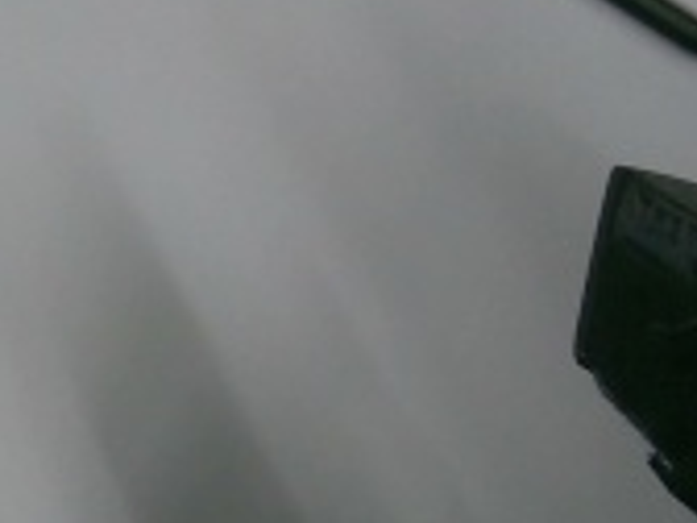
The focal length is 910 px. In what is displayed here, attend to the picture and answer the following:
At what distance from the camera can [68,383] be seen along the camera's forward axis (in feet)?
0.481

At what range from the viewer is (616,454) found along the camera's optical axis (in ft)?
0.492

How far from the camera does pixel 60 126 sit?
16.2 cm

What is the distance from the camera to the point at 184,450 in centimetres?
14.5

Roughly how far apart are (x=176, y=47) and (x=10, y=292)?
57 millimetres

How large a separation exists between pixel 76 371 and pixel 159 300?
0.018m

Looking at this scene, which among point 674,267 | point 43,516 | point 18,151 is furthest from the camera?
point 18,151

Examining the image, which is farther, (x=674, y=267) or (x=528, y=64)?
(x=528, y=64)

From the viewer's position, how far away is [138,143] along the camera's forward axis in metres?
0.162

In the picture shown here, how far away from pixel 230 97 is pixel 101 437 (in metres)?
0.066

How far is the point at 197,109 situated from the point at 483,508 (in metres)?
0.082

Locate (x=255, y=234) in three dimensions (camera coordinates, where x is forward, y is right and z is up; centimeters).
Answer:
(15.8, -1.7, 0.5)

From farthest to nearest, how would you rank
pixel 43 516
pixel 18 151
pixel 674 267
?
pixel 18 151, pixel 43 516, pixel 674 267

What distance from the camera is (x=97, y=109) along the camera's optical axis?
0.536 ft

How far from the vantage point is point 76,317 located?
150mm

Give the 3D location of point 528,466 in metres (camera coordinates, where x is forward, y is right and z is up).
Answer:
(0.148, 0.026, -0.030)

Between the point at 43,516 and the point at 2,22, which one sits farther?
the point at 2,22

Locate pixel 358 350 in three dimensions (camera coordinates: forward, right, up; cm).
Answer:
(15.2, 0.1, -1.4)

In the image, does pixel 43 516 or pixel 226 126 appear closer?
pixel 43 516

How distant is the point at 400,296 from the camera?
15.6 centimetres

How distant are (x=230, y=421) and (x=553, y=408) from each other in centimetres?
5.0

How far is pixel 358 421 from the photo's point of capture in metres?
0.148

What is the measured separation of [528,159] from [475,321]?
3.1 cm
